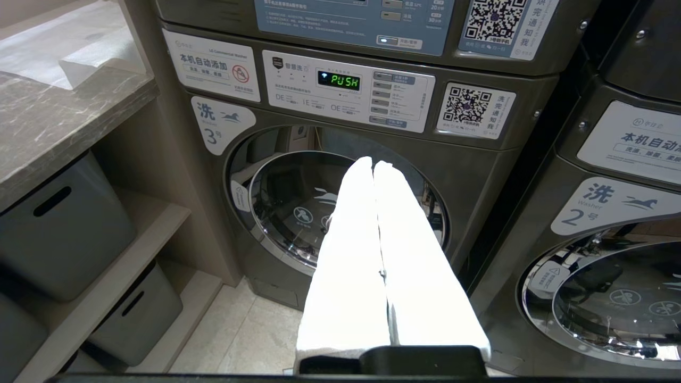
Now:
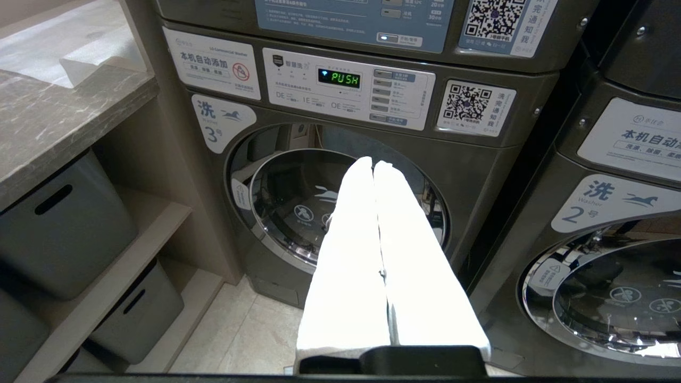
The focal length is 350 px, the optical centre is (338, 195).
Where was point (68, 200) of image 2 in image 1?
[67, 202]
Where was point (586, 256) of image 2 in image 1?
[585, 259]
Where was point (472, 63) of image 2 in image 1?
[471, 65]
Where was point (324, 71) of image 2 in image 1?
[324, 73]
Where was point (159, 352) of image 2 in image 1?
[158, 354]
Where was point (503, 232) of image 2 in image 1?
[503, 234]
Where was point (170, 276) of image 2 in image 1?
[169, 277]
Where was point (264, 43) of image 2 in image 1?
[264, 45]
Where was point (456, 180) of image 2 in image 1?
[456, 182]
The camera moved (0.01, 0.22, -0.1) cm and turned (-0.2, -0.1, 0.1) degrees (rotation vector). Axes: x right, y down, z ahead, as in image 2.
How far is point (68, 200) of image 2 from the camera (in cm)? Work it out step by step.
In image 1: (67, 202)
Lens distortion: small
Corrected for the turn = (67, 202) rotated by (0.2, 0.1, -0.1) degrees = (68, 201)
Parallax in y = 201 - 200 = 1 px, too small to triangulate
Depth ≈ 70.4 cm
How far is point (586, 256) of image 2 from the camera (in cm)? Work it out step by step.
In image 1: (585, 259)
Lens distortion: small
Corrected for the turn = (585, 259) rotated by (0.2, 0.1, -0.1) degrees = (586, 257)
Parallax in y = 257 - 256 = 1 px, too small to triangulate
Depth ≈ 68.4 cm
